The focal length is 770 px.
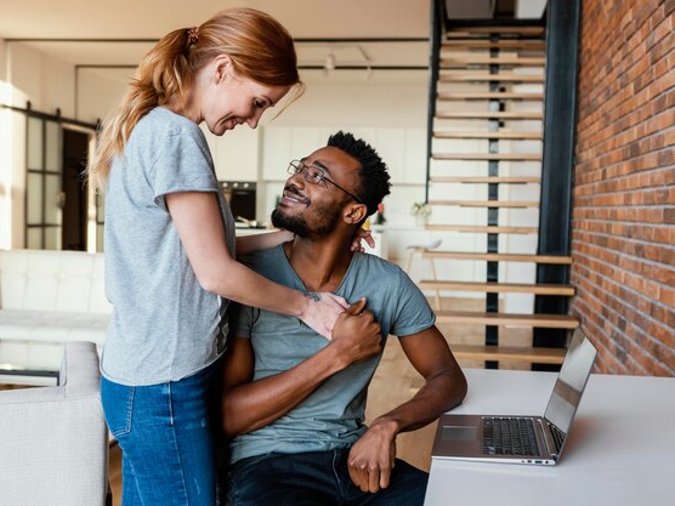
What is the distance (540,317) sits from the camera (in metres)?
4.89

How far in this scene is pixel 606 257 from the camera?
3.93 metres

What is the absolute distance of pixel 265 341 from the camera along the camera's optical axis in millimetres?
1652

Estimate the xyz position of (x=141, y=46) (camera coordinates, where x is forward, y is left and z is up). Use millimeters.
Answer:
(8556, 2186, 2301)

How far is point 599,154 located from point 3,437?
3.56m

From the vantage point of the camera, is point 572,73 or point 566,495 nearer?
point 566,495

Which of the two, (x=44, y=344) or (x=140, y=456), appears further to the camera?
(x=44, y=344)

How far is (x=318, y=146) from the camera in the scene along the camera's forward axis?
10.5 m

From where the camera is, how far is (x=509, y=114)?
591 cm

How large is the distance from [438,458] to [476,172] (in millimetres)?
9030

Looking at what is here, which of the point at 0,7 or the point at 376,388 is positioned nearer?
the point at 376,388

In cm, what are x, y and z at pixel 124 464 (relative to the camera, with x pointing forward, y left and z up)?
(148, 41, -41)

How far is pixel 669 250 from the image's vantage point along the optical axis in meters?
2.65

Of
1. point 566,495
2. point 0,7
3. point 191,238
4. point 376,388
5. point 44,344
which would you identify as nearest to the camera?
point 566,495

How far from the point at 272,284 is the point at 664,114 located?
2.00m

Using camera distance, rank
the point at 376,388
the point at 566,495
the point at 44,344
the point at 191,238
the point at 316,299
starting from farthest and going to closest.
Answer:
1. the point at 376,388
2. the point at 44,344
3. the point at 316,299
4. the point at 191,238
5. the point at 566,495

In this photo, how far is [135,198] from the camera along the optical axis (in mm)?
1396

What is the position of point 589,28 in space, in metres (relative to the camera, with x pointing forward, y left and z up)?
(4.88, -1.61, 1.44)

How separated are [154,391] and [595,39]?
13.2ft

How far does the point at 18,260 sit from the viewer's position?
5.13m

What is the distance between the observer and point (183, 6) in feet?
23.1

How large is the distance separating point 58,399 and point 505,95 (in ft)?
17.0

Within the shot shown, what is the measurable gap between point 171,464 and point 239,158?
959cm
